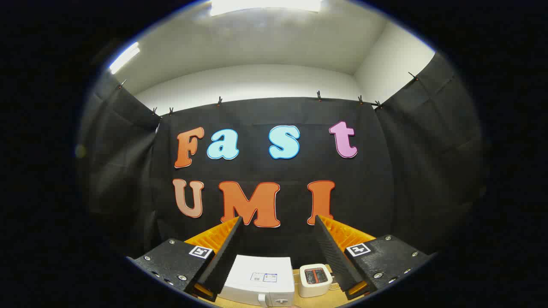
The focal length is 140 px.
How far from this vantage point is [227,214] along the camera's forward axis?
2.297 ft

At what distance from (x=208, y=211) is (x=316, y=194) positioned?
637 mm

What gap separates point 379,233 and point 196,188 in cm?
122.2

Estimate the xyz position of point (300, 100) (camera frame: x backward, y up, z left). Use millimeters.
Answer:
(-952, 508, -165)

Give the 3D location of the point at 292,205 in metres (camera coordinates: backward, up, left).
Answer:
(-0.702, -0.275, -0.072)

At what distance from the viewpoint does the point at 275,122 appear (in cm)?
88.0

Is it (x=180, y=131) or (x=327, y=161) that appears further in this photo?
(x=180, y=131)

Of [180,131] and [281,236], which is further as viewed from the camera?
[180,131]

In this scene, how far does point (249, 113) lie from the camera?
35.93 inches

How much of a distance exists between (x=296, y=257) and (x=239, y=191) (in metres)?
0.557

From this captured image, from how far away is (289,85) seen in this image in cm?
179.8

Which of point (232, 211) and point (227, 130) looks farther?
point (227, 130)

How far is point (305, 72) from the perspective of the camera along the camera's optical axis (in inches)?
75.81

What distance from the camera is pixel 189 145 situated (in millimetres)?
857

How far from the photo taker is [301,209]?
2.273 ft

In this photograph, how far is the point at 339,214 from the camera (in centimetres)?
67.1

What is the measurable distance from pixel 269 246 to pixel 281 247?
0.069m
